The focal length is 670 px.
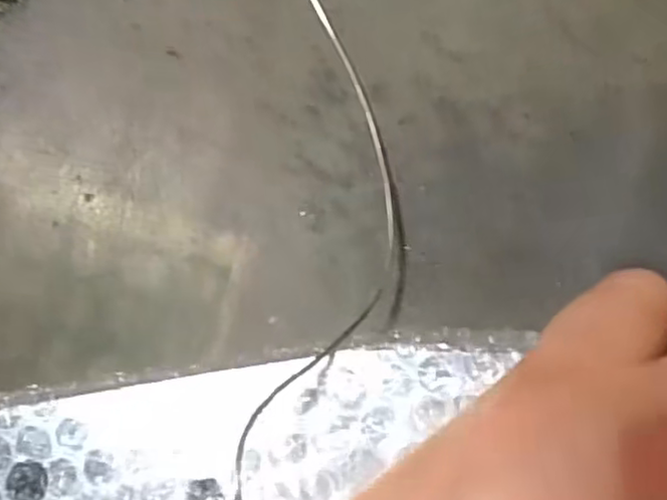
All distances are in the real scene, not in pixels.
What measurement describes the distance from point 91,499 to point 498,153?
0.380 ft

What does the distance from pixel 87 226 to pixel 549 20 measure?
122mm

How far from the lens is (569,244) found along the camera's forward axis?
0.507 feet

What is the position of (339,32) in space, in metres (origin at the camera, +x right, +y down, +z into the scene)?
(0.001, -0.053, 0.164)

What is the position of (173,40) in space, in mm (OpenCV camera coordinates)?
(-40, -52, 167)

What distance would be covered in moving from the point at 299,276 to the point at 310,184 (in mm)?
22

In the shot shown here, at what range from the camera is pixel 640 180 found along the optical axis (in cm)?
15.5

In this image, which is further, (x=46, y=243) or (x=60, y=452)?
(x=46, y=243)

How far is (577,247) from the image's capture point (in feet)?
0.506

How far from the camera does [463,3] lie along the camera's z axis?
0.164 m

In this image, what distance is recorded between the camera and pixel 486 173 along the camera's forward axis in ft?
0.519

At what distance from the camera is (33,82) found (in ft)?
0.542

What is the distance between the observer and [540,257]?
155mm

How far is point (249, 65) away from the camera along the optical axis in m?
0.164

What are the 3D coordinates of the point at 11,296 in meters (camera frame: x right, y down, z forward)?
(-0.076, 0.011, 0.160)

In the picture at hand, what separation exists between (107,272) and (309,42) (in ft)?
0.243

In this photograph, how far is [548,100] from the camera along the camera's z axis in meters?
0.159

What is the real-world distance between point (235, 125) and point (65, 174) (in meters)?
0.042

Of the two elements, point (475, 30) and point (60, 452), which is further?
point (475, 30)

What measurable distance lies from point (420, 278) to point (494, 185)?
0.093 ft

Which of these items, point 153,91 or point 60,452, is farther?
point 153,91
